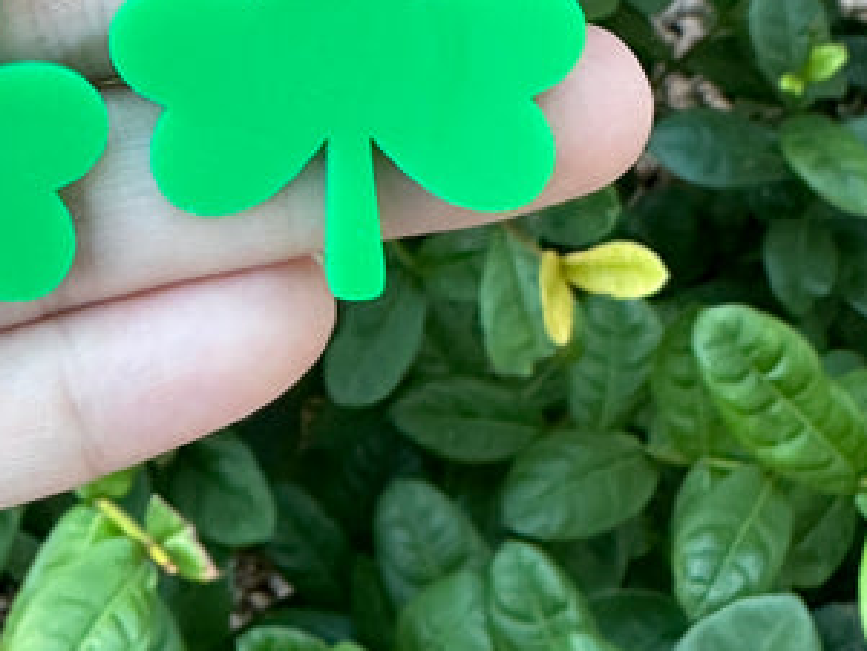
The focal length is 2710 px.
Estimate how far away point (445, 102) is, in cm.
21.9
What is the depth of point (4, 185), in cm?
21.8
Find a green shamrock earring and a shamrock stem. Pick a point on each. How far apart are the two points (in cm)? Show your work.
Green shamrock earring: at (349, 38), depth ≈ 22.1 cm
Shamrock stem: at (352, 223), depth ≈ 21.7 cm
Gap in the image plane ≈ 1.5 cm
Depth gap = 22.1 - 21.7 = 0.4 cm
Total distance = √(gap in the image plane² + depth gap²) = √(1.5² + 0.4²) = 1.6 cm
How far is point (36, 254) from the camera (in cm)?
21.6
